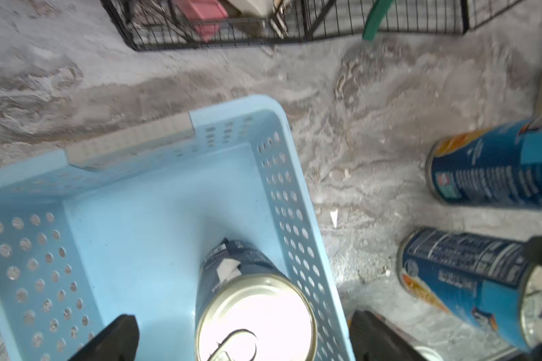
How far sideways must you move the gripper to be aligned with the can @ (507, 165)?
Probably 23.5cm to the right.

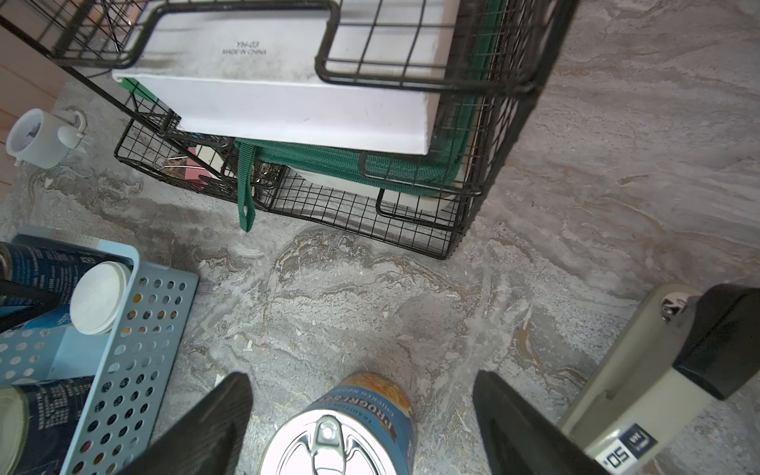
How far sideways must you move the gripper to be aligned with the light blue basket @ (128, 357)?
Probably 23.1cm to the left.

